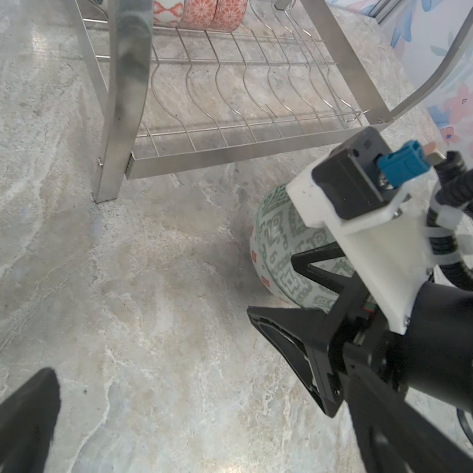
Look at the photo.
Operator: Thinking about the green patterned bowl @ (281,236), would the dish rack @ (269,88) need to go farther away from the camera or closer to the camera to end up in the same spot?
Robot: Closer
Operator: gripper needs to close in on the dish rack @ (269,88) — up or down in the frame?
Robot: Up
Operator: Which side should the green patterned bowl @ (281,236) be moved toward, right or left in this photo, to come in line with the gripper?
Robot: Left
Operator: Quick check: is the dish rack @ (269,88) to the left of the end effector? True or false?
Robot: False
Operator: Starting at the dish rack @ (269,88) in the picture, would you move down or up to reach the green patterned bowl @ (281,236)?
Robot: Down
